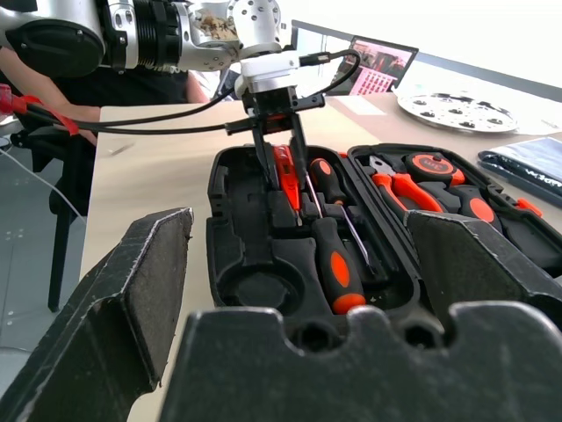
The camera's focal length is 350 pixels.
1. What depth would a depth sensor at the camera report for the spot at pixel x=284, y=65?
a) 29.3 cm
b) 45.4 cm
a
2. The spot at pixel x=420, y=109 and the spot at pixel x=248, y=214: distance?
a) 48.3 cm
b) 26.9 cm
a
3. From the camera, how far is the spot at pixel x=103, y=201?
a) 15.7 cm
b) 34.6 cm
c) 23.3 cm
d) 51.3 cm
b
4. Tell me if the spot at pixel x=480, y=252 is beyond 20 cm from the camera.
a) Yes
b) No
b
